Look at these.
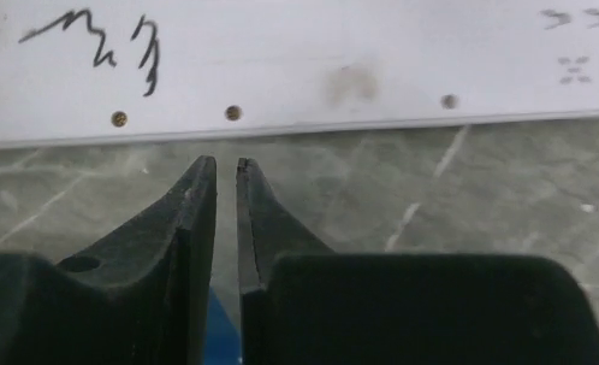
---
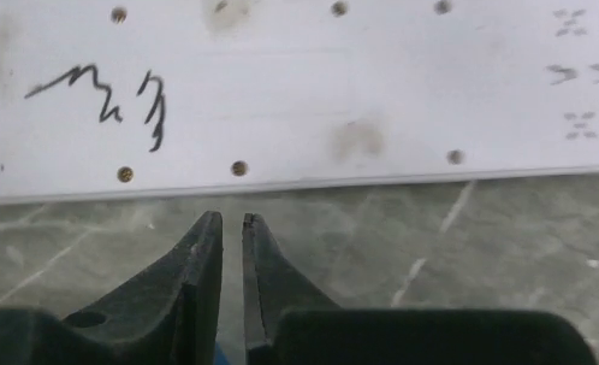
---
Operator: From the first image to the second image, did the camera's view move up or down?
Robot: up
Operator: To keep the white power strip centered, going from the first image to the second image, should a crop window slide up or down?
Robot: down
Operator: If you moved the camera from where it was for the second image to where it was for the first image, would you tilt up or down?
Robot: down
